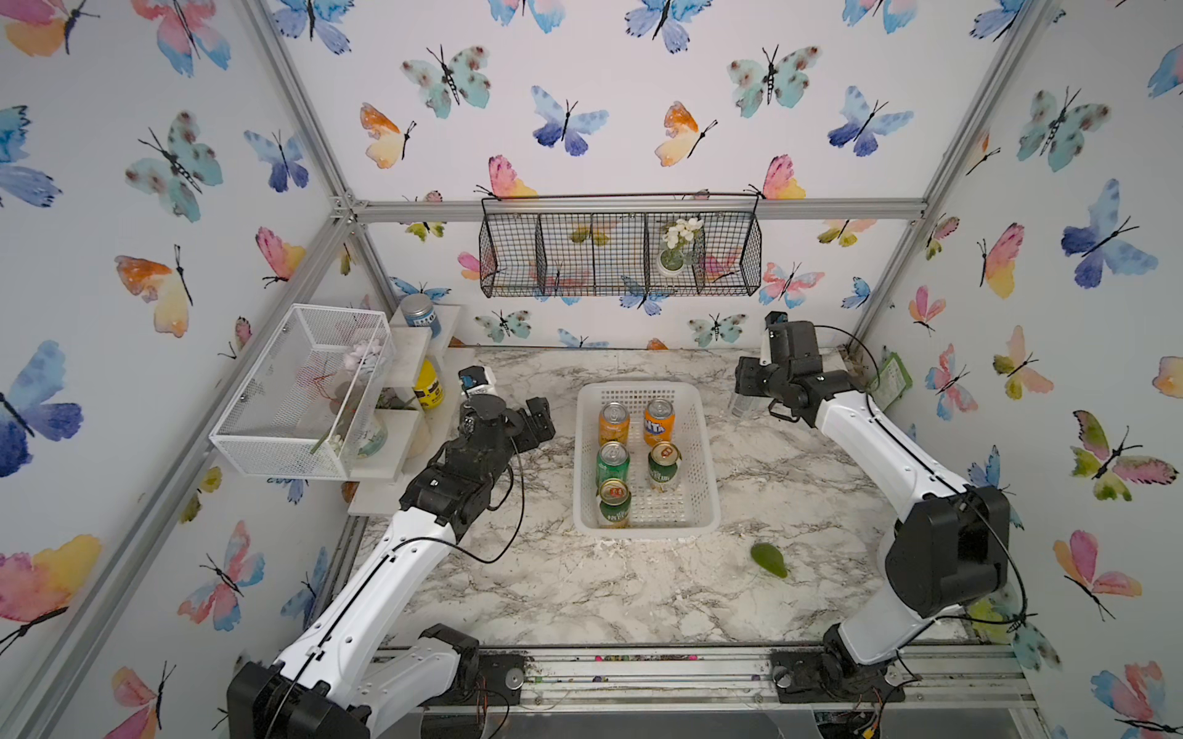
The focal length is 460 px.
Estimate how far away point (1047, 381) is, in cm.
70.8
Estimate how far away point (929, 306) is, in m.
0.987
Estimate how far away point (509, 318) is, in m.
1.201
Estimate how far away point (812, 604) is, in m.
0.830
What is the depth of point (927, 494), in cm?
47.3
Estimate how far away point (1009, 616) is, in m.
0.787
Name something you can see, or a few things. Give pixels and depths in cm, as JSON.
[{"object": "white flowers in vase", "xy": [670, 260], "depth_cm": 97.4}, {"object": "green leaf", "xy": [766, 553], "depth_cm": 87.8}]
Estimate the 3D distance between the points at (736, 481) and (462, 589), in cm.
58.3
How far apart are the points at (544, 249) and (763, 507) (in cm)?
71.4
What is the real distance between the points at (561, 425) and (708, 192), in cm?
59.6
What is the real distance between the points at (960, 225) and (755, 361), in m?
0.519
